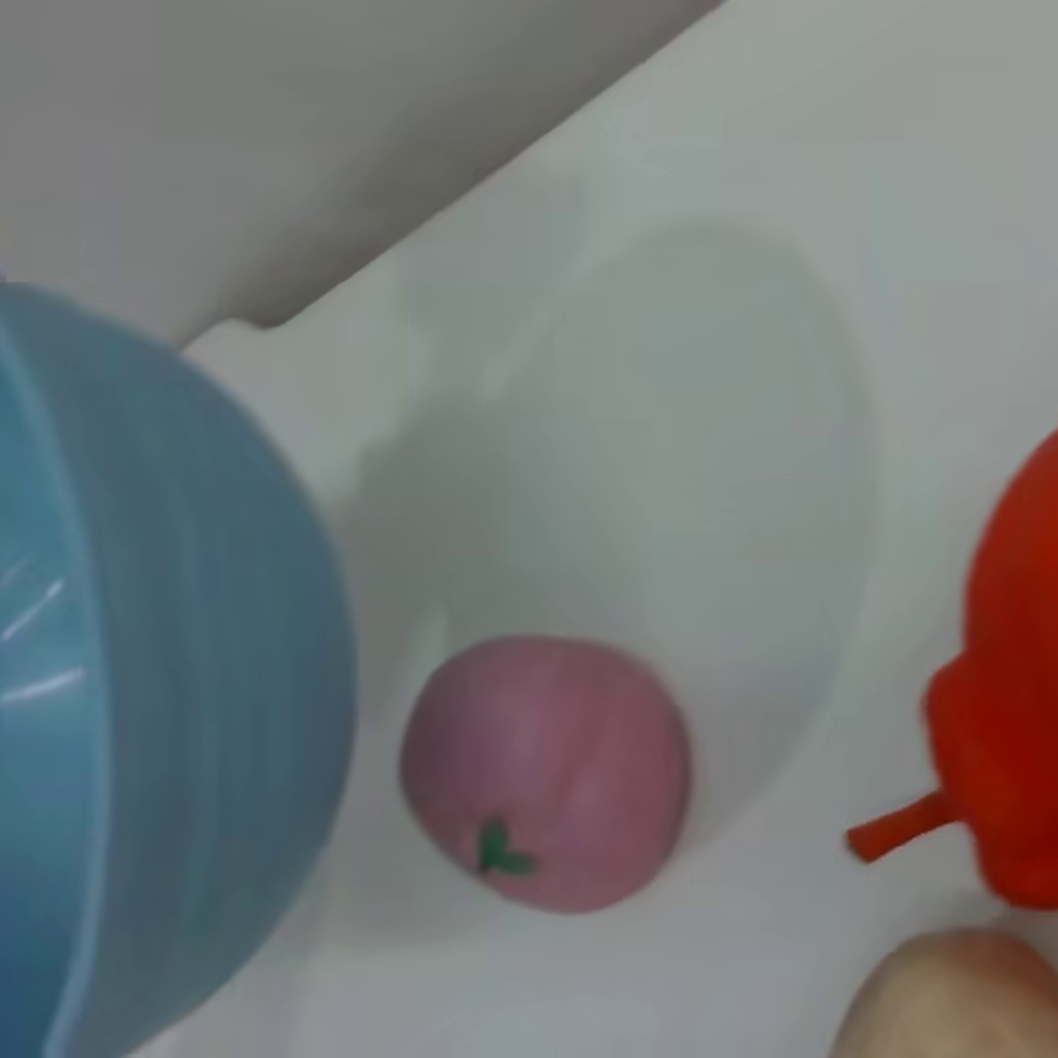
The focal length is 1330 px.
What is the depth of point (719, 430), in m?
0.320
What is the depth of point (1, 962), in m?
0.272
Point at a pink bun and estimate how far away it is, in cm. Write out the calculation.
Pixel: (547, 772)
Edges: (408, 722), (686, 815)
Apparent size = sqrt((686 - 408)**2 + (815 - 722)**2) = 293 px
Actual size ~ 6.5 cm
Distance = focal length * actual size / apparent size = 1330 * 6.5 / 293 = 29.5 cm
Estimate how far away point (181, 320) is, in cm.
55.0
